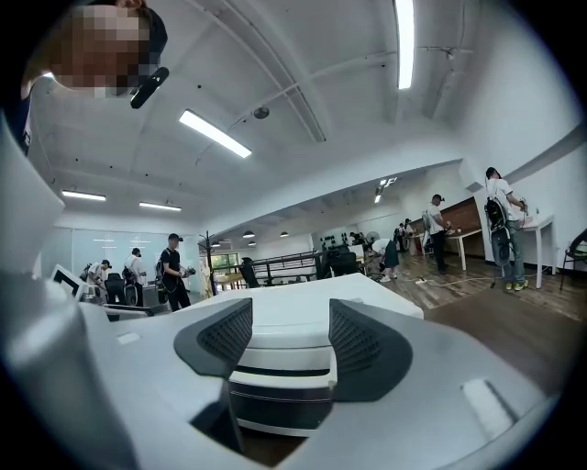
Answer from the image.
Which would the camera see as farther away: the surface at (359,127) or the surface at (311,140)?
surface at (311,140)
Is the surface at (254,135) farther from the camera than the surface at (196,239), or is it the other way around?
surface at (196,239)
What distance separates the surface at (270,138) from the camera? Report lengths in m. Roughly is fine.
2.7
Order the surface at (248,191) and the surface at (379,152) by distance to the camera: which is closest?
surface at (379,152)
